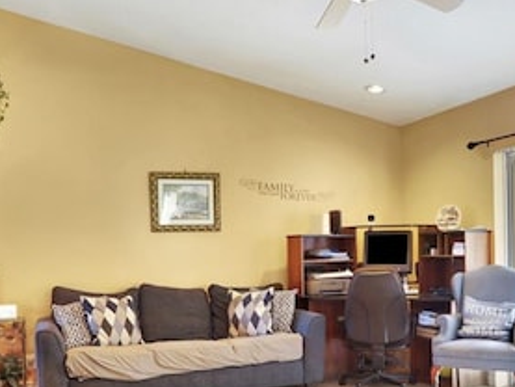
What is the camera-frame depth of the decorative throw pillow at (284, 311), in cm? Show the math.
Opposite edges: (285, 289), (283, 332)
Real size across the view ≈ 38.3 cm
Apparent size = √((285 − 283)² + (332 − 289)²) = 43 px
Focal length ≈ 570 px
Depth = focal length × real size ÷ apparent size = 570 × 38.3 ÷ 43 = 507.7 cm
